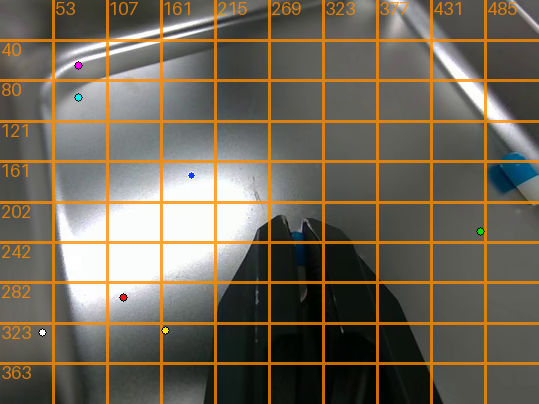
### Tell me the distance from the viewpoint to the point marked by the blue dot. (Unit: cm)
11.8 cm.

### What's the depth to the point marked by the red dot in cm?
10.0 cm.

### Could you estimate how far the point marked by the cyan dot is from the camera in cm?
13.0 cm.

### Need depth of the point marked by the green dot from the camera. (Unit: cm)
11.5 cm.

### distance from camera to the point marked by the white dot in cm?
9.2 cm.

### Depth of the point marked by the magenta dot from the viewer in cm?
13.6 cm.

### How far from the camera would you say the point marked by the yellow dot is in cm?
9.8 cm.

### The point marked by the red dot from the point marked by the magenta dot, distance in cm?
10.0 cm.

